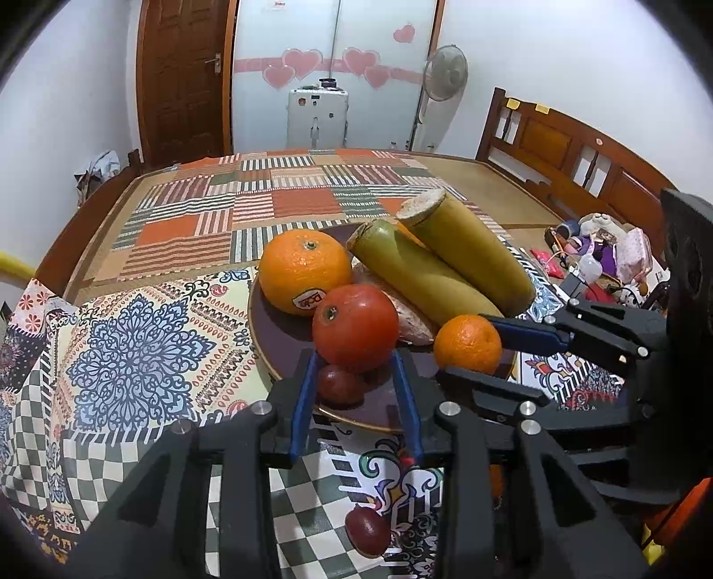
> Find the true width of the glossy red tomato at (x=355, y=322). [inches] No need to be exact.
2 inches
> Which one is deeper in the image, the glossy red tomato at (x=355, y=322) or the round brown plate?
the round brown plate
